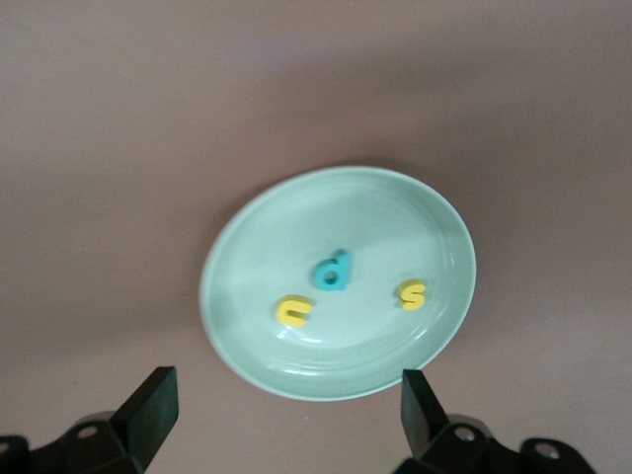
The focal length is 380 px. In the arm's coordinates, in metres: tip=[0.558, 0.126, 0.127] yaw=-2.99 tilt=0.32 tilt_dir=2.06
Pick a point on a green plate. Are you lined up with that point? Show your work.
Green plate: pixel (237, 247)
Where the gripper would land: (282, 252)
Error right in the picture ≈ -0.031 m
Error up in the picture ≈ 0.009 m
Picture right, in the arm's axes = (cos(yaw), sin(yaw)) = (cos(-2.99), sin(-2.99)) = (-0.989, -0.151)
Picture up, in the arm's axes = (-sin(yaw), cos(yaw)) = (0.151, -0.989)
Move = error right × picture right + error up × picture up = -0.031 × (-0.989, -0.151) + 0.009 × (0.151, -0.989) = (0.032, -0.004) m
Target = tip + move = (0.558, 0.126) + (0.032, -0.004) = (0.590, 0.122) m
Distance to move = √(0.032² + (-0.004)²) = 0.032 m
Lined up (within 0.02 m)? 0.032 ≥ 0.02, so no
